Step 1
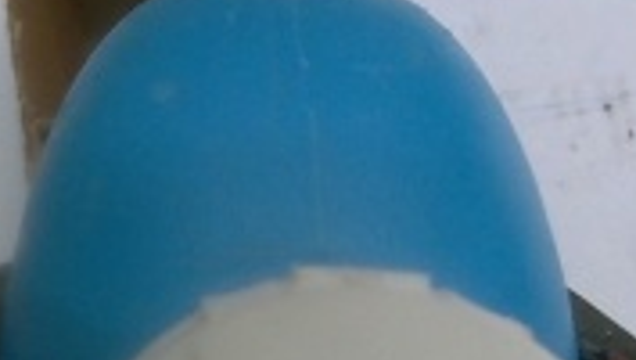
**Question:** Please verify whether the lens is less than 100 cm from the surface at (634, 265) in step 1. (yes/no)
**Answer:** yes

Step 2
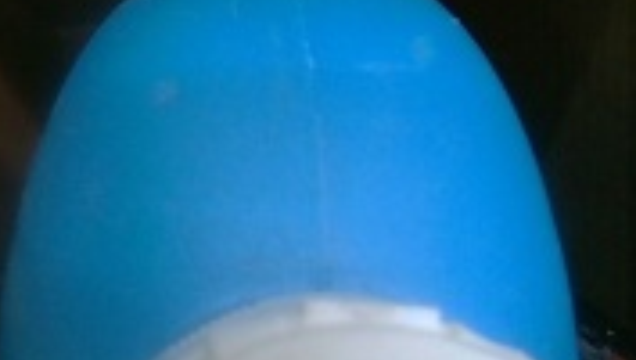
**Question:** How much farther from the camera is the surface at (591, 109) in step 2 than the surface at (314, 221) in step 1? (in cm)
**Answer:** 4.4 cm

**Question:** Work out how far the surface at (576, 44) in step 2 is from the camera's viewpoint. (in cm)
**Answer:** 11.7 cm

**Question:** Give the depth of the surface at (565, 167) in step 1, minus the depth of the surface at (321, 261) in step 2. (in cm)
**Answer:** 33.2 cm

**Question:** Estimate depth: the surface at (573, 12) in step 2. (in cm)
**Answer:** 11.8 cm

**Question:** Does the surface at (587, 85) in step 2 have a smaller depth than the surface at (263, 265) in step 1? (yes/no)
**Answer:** no

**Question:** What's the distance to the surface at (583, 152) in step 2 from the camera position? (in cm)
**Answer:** 11.6 cm

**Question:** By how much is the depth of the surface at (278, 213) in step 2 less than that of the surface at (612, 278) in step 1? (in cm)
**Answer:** 32.9 cm

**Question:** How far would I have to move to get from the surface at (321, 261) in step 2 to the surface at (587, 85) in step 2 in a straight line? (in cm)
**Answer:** 5.9 cm

